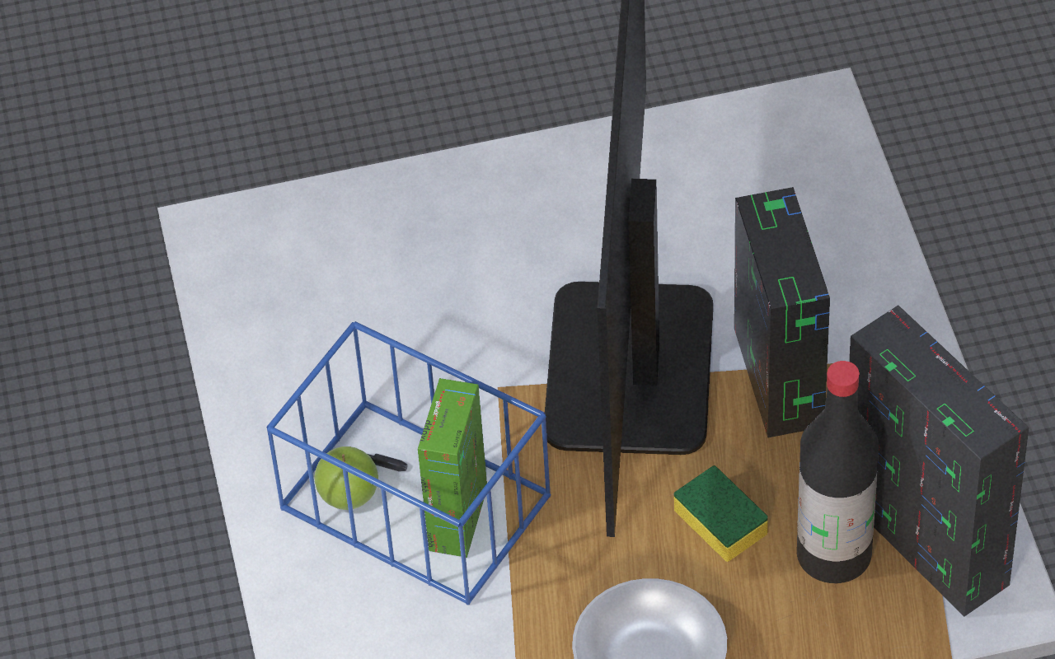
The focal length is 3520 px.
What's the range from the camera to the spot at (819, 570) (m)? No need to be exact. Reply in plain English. 3.5 m from the camera.
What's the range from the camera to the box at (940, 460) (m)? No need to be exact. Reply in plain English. 3.4 m from the camera.
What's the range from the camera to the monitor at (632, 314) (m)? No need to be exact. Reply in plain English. 3.6 m from the camera.
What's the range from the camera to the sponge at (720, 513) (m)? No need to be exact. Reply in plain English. 3.6 m from the camera.
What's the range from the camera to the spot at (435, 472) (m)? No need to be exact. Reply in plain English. 3.5 m from the camera.
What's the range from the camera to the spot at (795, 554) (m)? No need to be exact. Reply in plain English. 3.6 m from the camera.
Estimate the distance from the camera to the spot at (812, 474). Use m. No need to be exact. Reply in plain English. Close to 3.4 m.
